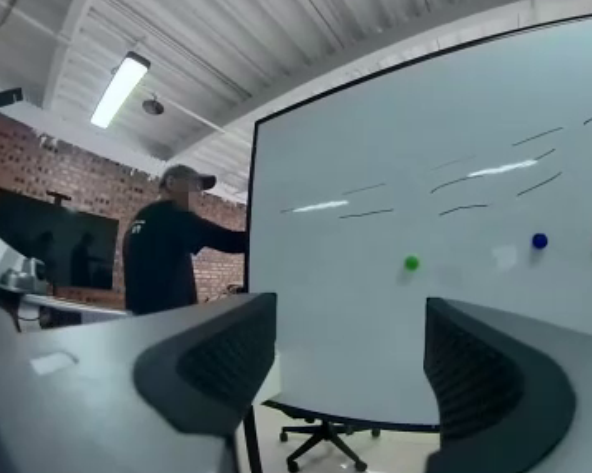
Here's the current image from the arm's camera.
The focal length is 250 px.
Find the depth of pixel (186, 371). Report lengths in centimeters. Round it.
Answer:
around 6 centimeters
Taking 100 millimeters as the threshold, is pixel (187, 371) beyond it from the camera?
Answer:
no
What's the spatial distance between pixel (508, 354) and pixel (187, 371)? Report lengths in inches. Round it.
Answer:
around 3 inches
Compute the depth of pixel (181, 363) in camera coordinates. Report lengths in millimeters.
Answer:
around 63 millimeters
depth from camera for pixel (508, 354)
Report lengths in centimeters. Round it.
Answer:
around 5 centimeters
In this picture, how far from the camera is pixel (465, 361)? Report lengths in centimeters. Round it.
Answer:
around 6 centimeters
